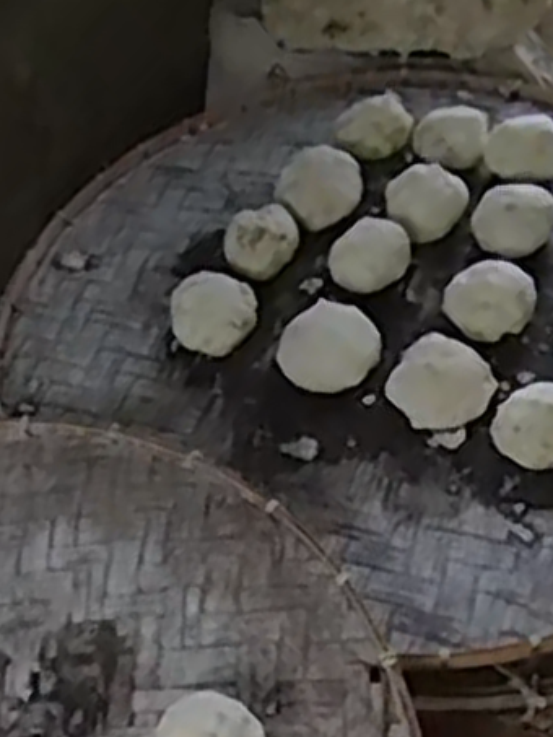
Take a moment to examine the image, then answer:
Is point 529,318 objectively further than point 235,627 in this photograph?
Yes

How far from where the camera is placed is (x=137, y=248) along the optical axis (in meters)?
1.173

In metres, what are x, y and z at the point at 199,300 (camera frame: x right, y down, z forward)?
(-0.068, -0.060, 1.041)

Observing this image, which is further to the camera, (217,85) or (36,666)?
(217,85)

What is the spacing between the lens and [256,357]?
3.470 ft

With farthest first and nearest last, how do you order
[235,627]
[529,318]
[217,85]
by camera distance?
[217,85]
[529,318]
[235,627]

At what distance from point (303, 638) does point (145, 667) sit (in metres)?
0.117

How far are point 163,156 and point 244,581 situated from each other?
0.563 m

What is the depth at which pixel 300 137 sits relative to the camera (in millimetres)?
1263

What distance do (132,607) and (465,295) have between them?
0.386 meters

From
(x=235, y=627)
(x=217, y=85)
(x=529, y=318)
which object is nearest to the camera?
(x=235, y=627)

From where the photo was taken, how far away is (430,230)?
3.582 ft

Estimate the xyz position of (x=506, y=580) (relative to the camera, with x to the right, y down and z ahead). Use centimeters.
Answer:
(17.4, 16.0, 87.6)

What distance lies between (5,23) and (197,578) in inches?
24.10

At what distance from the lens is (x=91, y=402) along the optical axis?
103.4 centimetres

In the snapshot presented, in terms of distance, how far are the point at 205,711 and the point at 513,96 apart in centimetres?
78.7

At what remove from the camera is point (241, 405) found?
1.013m

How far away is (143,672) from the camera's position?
33.40 inches

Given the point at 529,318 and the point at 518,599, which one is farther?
the point at 529,318

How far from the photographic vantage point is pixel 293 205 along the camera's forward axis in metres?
1.142

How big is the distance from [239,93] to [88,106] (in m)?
0.211

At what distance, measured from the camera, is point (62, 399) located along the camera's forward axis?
1.038 meters

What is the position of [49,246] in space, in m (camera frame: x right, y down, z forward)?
(-0.227, -0.122, 1.195)
